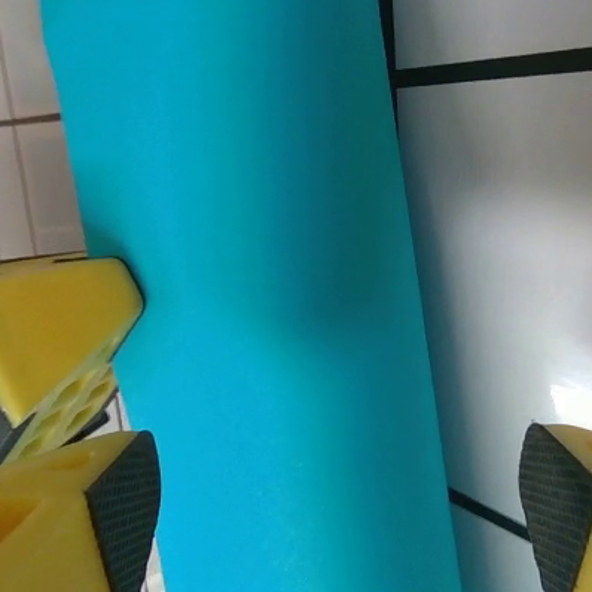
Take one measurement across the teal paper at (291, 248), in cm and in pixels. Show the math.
Real span ≈ 6.6 cm
Edges: (133, 271), (409, 232)
Span in the image = √((409 - 133)² + (271 - 232)²) = 279 px
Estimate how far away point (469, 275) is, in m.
0.128
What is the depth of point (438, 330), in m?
0.138
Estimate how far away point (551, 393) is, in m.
0.119
